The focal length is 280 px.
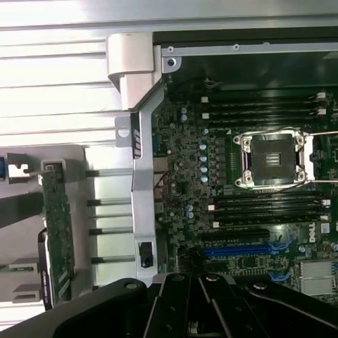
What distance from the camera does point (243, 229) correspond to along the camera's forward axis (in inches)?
14.11

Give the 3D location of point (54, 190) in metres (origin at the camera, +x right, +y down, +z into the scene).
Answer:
(-0.128, 0.024, 0.313)

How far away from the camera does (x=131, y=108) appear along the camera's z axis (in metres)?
0.215

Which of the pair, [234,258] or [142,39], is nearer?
[142,39]

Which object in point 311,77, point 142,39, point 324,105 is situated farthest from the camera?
point 324,105

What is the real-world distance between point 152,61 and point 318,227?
0.996 feet

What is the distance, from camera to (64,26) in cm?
37.5

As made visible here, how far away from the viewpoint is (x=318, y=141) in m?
0.355

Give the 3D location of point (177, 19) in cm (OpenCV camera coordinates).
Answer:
(1.2, -20.0, 37.1)

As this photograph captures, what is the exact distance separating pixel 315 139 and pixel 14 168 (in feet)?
1.135

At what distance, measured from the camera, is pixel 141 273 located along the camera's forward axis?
211 mm

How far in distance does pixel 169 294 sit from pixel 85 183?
30.7 cm

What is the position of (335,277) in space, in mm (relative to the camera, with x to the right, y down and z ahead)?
(219, 144, 355)

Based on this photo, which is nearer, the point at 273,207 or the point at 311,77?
the point at 311,77

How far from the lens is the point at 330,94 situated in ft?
1.163

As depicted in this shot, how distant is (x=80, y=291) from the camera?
0.356m

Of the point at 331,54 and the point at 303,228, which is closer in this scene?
the point at 331,54

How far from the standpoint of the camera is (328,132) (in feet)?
1.153

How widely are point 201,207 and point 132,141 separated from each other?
168 mm

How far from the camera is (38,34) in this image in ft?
1.235

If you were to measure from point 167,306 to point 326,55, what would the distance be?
23.4 centimetres

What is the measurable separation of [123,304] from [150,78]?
0.164 meters

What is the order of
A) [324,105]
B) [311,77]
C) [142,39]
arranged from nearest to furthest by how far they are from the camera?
[142,39] < [311,77] < [324,105]
